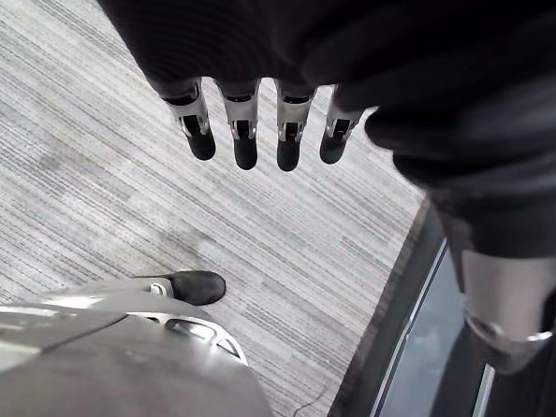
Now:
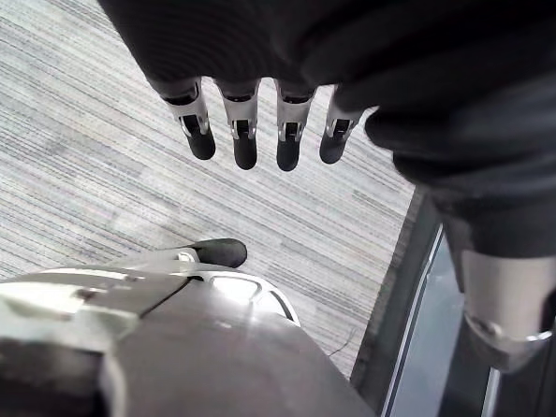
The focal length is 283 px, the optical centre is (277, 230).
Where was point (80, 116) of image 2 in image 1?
[80, 136]
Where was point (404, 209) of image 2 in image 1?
[392, 261]
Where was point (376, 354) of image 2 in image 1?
[349, 413]
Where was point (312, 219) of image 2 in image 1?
[297, 260]
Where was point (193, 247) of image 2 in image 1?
[169, 277]
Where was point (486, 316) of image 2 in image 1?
on the gripper
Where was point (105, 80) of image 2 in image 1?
[110, 105]
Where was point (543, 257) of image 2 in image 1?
on the gripper
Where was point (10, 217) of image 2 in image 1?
out of view
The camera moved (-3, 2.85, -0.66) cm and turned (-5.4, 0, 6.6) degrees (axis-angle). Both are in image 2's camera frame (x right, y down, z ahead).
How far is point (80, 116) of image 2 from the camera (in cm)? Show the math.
In image 1: (80, 136)
Lens distortion: small
Without the rotation = (80, 136) rotated by (5.4, 0, -6.6) degrees = (62, 130)
Disparity in x = 62 − 80 = -18 px
Pixels from centre = 62 − 277 = -215 px
Depth = (focal length × move right − pixels from centre × move ahead) ÷ disparity = (283 × (-3) − (-215) × (-0.66)) ÷ (-18) = (-849 − 141.9) ÷ (-18) = -990.9 ÷ (-18) = 55.0 cm
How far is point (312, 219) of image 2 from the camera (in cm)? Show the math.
In image 1: (297, 260)
Lens distortion: small
Without the rotation = (297, 260) rotated by (5.4, 0, -6.6) degrees = (299, 231)
Disparity in x = 299 − 312 = -13 px
Pixels from centre = 299 − 277 = 22 px
Depth = (focal length × move right − pixels from centre × move ahead) ÷ disparity = (283 × (-3) − 22 × (-0.66)) ÷ (-13) = (-849 − (-14.52)) ÷ (-13) = -834.48 ÷ (-13) = 64.2 cm
